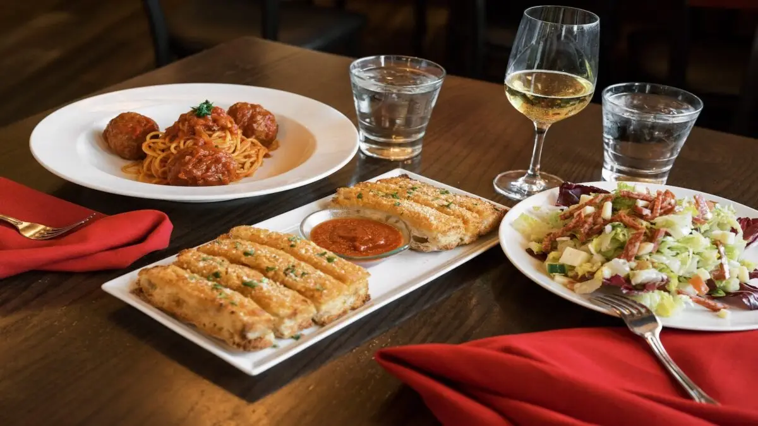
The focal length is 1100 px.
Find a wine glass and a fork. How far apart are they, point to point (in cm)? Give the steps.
Wine glass: at (549, 82), depth ≈ 101.6 cm
Fork: at (652, 336), depth ≈ 79.2 cm
Gap in the image plane ≈ 21.3 cm
Depth gap = 101.6 - 79.2 = 22.4 cm
Straight-line distance = sqrt(gap in the image plane^2 + depth gap^2) = sqrt(21.3^2 + 22.4^2) = 30.9 cm
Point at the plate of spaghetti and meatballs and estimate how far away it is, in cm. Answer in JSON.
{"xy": [196, 142], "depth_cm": 105.7}
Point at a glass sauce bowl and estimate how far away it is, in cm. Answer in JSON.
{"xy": [361, 215], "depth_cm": 94.2}
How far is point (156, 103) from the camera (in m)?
1.184
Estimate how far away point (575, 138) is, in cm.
119.8
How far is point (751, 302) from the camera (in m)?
0.832
